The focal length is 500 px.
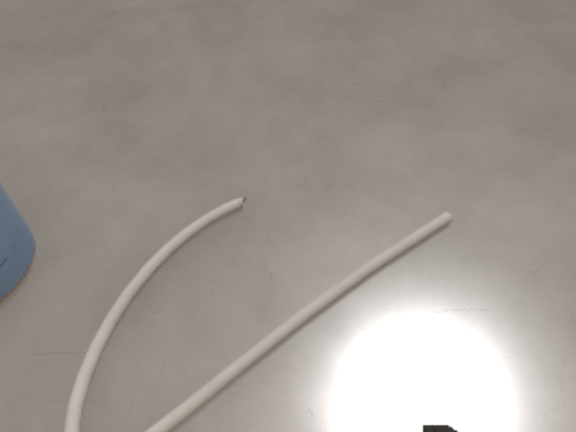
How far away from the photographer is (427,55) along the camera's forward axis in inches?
14.73

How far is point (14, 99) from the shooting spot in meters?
0.352

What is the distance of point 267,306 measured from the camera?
23.6cm

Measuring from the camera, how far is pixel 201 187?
0.289m

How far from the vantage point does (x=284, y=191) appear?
0.285 m
